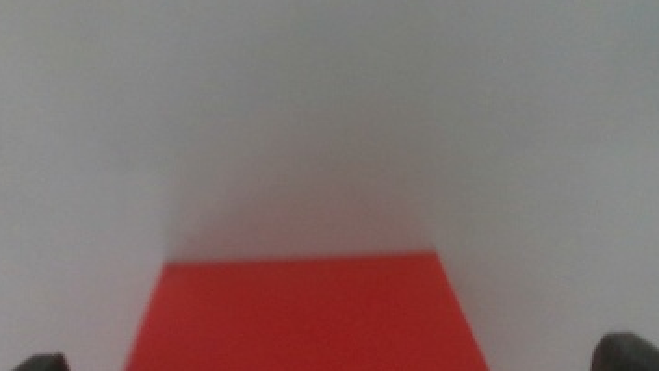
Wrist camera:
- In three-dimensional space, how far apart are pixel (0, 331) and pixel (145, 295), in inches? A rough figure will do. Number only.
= 1
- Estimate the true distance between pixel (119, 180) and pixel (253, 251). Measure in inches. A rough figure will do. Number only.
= 1
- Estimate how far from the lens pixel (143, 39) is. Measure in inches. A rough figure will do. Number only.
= 6
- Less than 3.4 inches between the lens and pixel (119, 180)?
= no
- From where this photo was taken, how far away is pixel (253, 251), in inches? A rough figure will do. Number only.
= 6
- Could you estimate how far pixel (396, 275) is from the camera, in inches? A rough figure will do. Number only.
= 6
